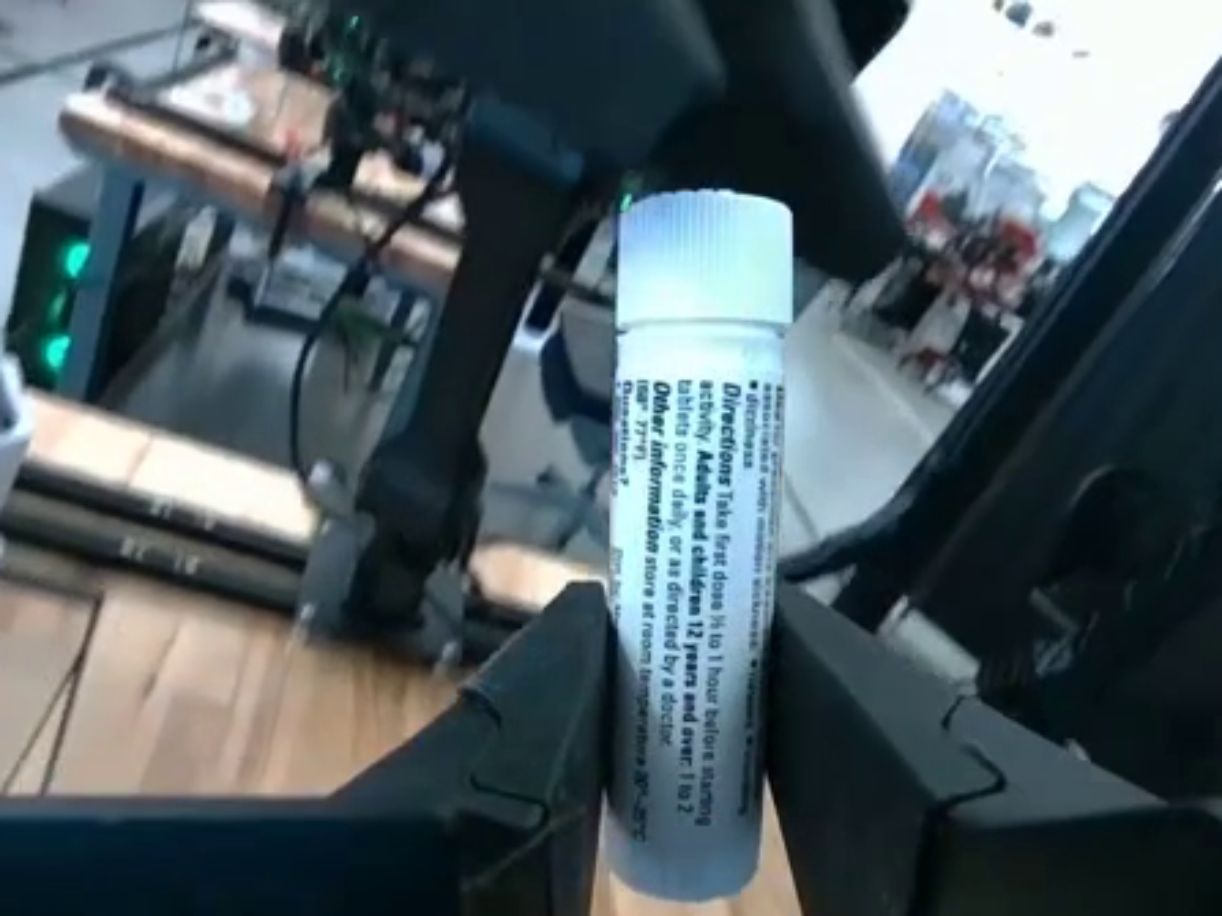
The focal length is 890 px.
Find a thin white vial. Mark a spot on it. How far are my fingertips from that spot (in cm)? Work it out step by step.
Where the fingertips would meet: at (697, 627), depth ≈ 11.0 cm
Thin white vial: at (687, 531), depth ≈ 9.0 cm
Forward = object depth − fingertip depth = 9.0 − 11.0 = -2.0 cm
Right of the fingertips ≈ -0.3 cm
Down from the fingertips ≈ -1.3 cm
Distance = √(forward² + right² + down²) = √((-2.0)² + (-0.3)² + (-1.3)²) = 2.4 cm
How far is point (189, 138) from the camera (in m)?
1.564
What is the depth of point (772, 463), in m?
0.093
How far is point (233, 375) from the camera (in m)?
2.345
